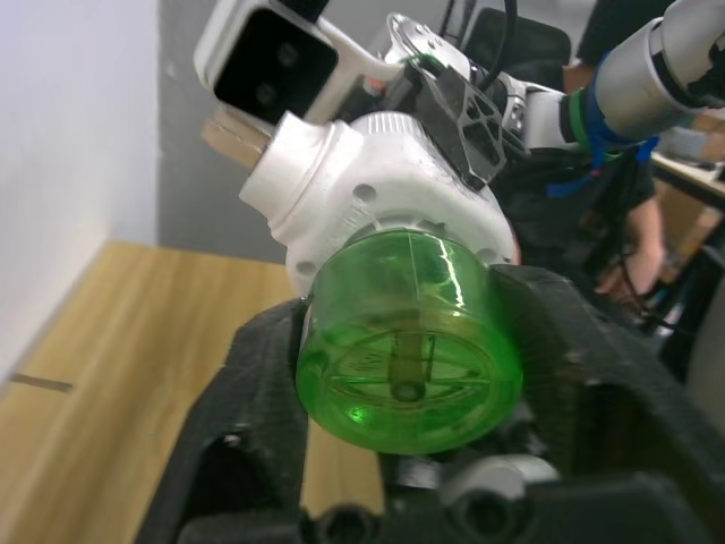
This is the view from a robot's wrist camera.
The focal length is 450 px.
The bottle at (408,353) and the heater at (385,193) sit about four centimetres from each other.
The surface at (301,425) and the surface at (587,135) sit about twenty-nine centimetres from each other.
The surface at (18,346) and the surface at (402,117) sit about forty-two centimetres from each other.
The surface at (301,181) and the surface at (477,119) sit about six centimetres from each other.
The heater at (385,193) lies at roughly eleven centimetres from the camera.
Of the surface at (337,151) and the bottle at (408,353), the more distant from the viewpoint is the surface at (337,151).
